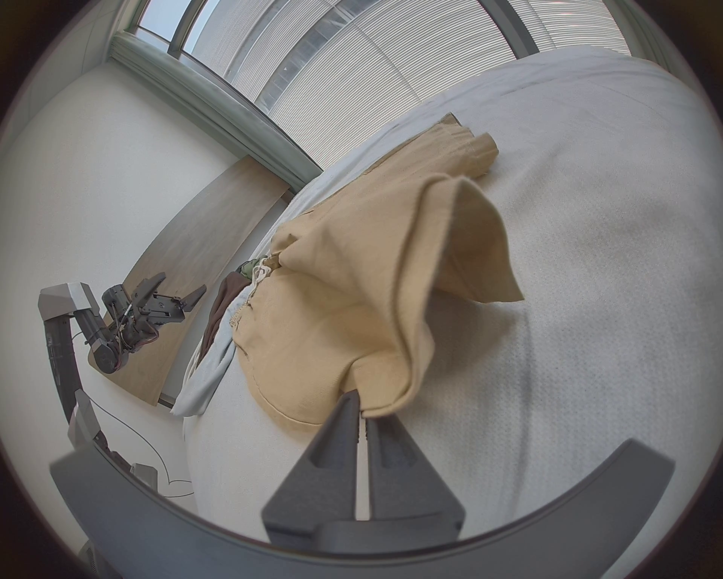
Report the depth value at the point at (497, 306).
A) 8.3 cm
B) 4.8 cm
A) 8.3 cm
Report the depth value at the point at (258, 234).
A) 112.9 cm
B) 402.3 cm
C) 213.1 cm
D) 759.2 cm
A) 112.9 cm
Report the depth value at the point at (235, 199).
A) 98.0 cm
B) 211.0 cm
A) 98.0 cm
